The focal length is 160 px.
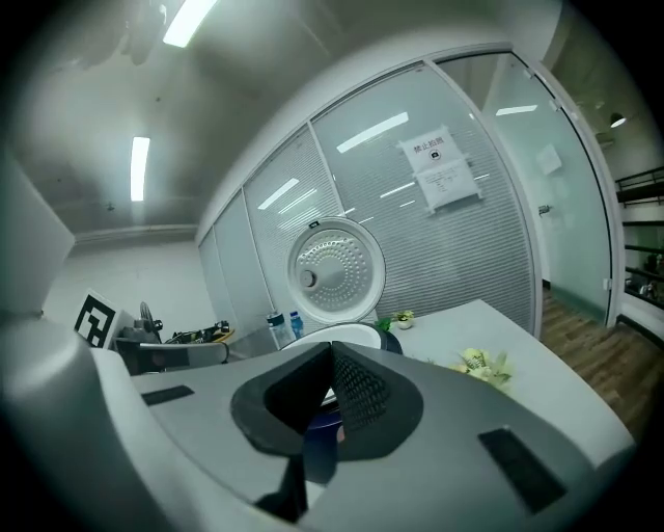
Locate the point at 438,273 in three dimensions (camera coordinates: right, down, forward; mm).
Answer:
(655, 52, 835)

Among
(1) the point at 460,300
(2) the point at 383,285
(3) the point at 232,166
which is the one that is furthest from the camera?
(3) the point at 232,166

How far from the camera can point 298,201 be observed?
49.86 inches

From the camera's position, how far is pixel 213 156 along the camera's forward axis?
1.882m

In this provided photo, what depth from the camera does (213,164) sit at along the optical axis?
6.430ft

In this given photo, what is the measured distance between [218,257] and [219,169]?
1.393 meters

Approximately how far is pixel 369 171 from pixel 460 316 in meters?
0.971

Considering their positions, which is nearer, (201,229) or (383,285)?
(383,285)

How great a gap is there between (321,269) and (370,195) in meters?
0.791

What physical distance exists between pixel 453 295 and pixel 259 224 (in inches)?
70.79

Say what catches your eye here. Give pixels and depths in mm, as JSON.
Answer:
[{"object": "lid", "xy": [335, 268], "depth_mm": 384}]

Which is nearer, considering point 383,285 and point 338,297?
point 383,285

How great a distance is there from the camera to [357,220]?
104.3cm

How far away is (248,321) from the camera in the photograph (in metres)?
2.010

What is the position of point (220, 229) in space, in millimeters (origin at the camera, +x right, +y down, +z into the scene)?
(-1673, -554, 2094)

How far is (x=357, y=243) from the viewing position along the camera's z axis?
0.357 meters

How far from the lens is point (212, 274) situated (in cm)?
250.8

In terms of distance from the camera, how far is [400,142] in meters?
0.800
